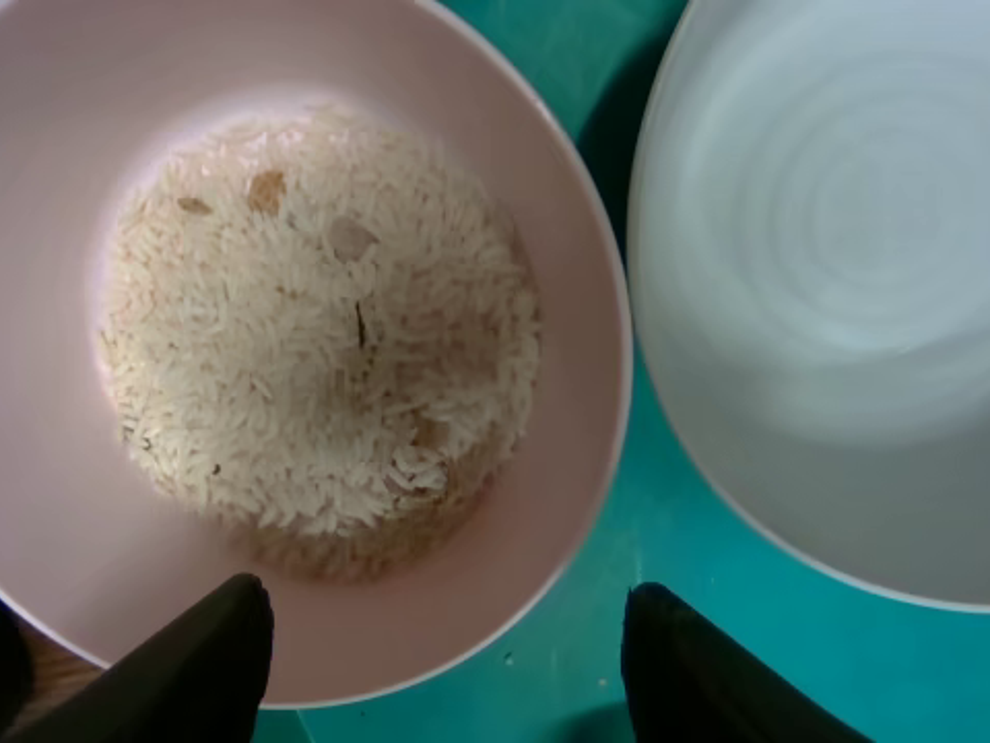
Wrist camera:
### Give your best guess for how wide the rice at (320, 320) is. (Unit: cm) Return JSON.
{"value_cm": 9.2}

### Checking: how far is the rice at (320, 320) from my camera right now (cm)? Return JSON.
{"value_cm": 13.0}

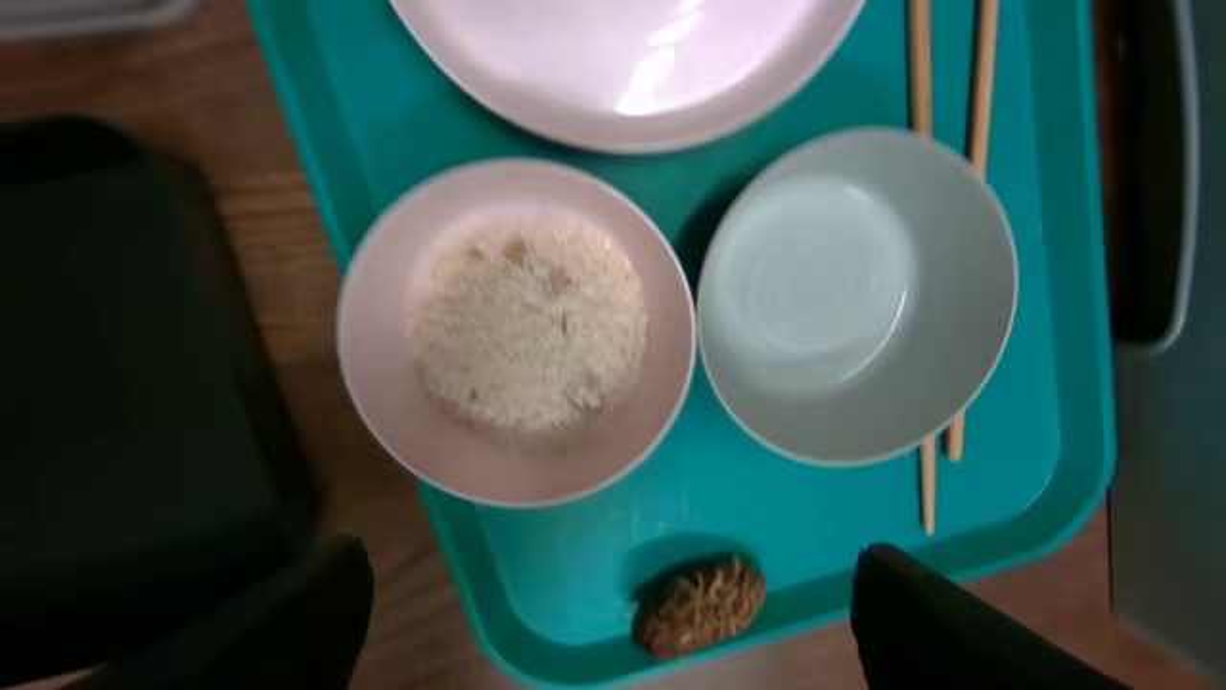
### Checking: how far is the rice at (529, 309) from my camera right now (cm)? Return JSON.
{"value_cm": 23.9}

